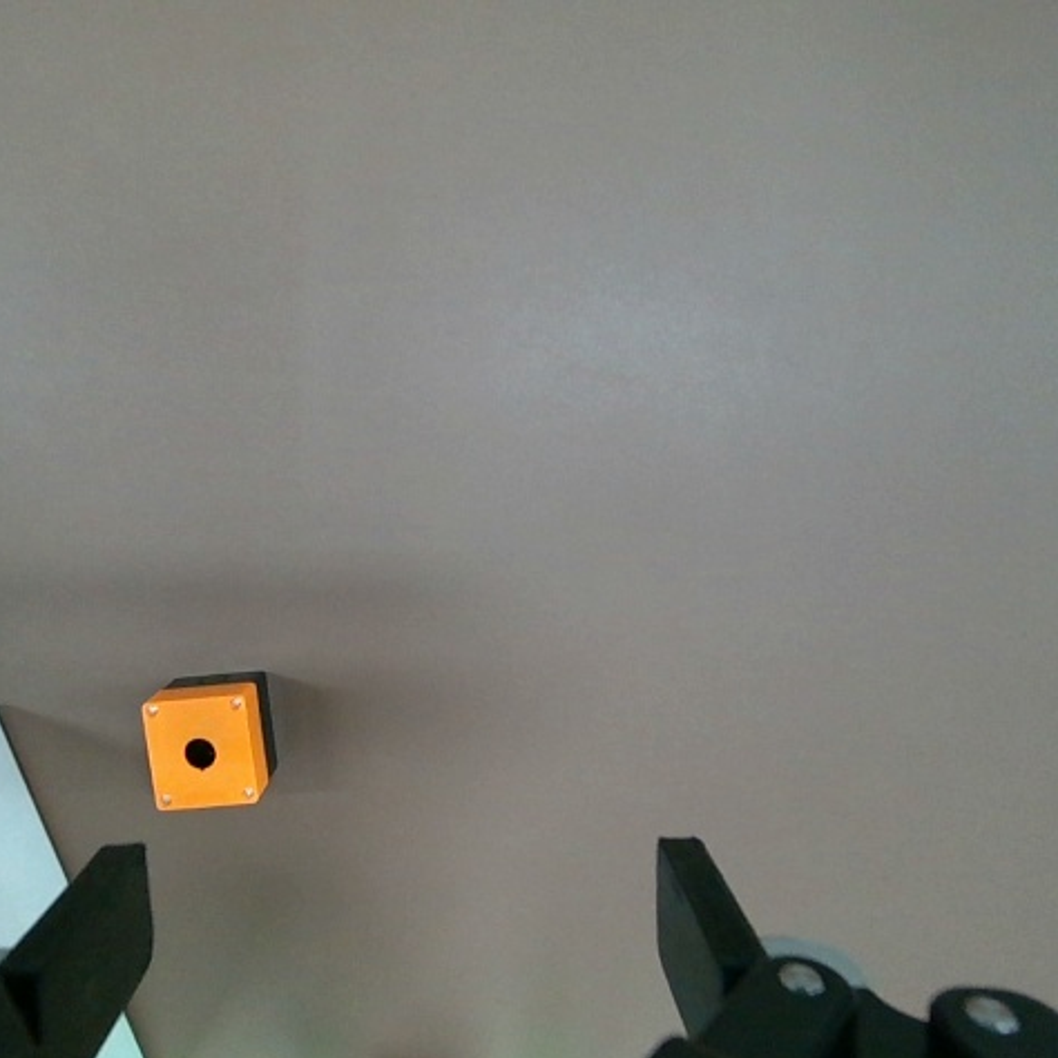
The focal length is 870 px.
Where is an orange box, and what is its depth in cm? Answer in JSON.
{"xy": [210, 724], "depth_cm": 58.3}
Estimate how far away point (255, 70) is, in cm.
58.9
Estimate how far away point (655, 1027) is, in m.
0.673
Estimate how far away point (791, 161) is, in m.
0.589
